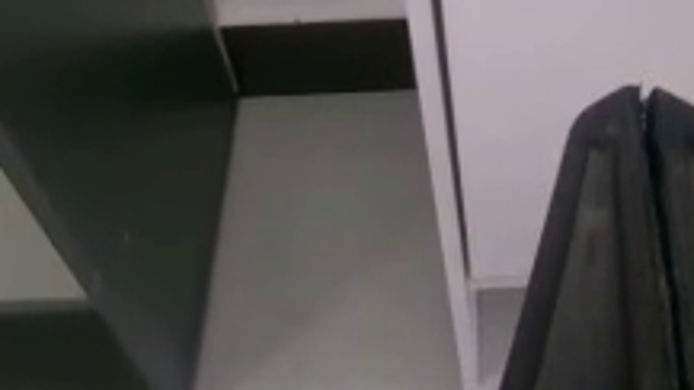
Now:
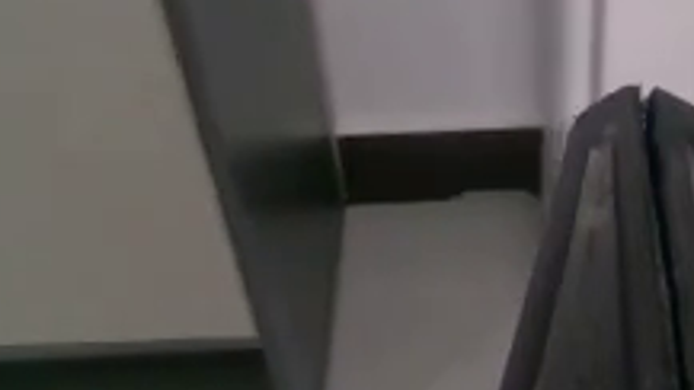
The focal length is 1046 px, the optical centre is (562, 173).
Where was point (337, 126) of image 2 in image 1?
[218, 16]
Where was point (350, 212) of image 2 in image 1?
[243, 106]
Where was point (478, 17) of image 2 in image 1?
out of view
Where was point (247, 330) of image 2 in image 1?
[81, 290]
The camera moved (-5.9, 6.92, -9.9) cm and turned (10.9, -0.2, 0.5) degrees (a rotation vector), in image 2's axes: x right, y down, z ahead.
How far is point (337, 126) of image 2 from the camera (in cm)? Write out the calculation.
In image 1: (218, 16)
Lens distortion: small
Without the rotation = (218, 16) rotated by (-10.9, 0.2, -0.5) degrees = (225, 219)
Shift in x = 225 − 337 = -112 px
Pixels from centre = 225 − 562 = -337 px
Depth = (focal length × move right − pixels from centre × move ahead) ÷ shift = (1046 × (-5.9) − (-337) × (-9.9)) ÷ (-112) = (-6171.4 − 3336.3) ÷ (-112) = -9507.7 ÷ (-112) = 84.9 cm
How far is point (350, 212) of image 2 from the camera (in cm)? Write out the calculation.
In image 1: (243, 106)
Lens distortion: small
Without the rotation = (243, 106) rotated by (-10.9, 0.2, -0.5) degrees = (245, 309)
Shift in x = 245 − 350 = -105 px
Pixels from centre = 245 − 562 = -317 px
Depth = (focal length × move right − pixels from centre × move ahead) ÷ shift = (1046 × (-5.9) − (-317) × (-9.9)) ÷ (-105) = (-6171.4 − 3138.3) ÷ (-105) = -9309.7 ÷ (-105) = 88.7 cm
